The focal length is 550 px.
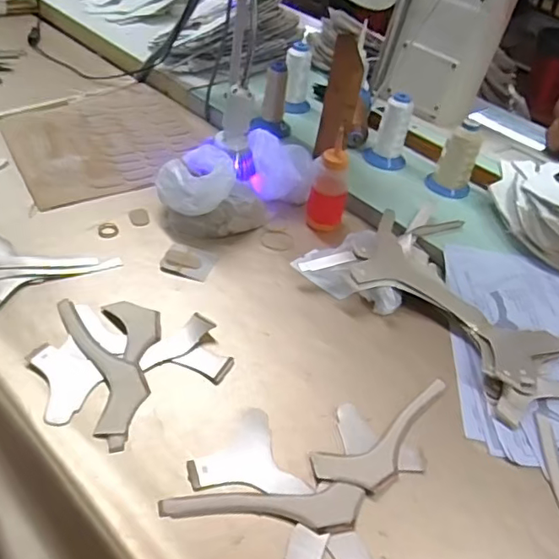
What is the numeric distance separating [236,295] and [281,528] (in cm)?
27.9

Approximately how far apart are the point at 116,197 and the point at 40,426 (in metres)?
0.35

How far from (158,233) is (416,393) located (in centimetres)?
38.8

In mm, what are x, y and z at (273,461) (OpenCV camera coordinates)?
(-6, 171, 513)

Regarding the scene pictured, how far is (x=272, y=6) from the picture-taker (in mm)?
1051

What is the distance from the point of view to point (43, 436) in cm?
50.4

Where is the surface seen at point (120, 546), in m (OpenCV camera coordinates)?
(-0.130, 0.218, 0.445)

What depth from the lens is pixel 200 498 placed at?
47.8 centimetres

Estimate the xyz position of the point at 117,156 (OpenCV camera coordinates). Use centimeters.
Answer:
(-24.8, -18.8, 84.1)

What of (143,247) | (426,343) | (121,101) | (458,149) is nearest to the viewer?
(426,343)

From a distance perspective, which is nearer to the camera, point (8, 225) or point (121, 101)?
point (8, 225)

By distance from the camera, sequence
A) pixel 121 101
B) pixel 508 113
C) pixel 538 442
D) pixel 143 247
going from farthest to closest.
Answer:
pixel 508 113 > pixel 121 101 > pixel 143 247 > pixel 538 442

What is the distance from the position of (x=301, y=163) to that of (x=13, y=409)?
489 millimetres

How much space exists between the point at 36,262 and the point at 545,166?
767 mm

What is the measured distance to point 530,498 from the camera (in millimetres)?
509

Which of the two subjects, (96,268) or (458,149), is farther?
(458,149)

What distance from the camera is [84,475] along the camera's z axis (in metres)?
0.48

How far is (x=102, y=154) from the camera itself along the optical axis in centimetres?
84.4

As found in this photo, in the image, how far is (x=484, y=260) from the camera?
2.369ft

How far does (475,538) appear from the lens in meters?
0.48

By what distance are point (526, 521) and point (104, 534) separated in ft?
1.22

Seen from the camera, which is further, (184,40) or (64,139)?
(184,40)

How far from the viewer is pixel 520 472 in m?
0.53
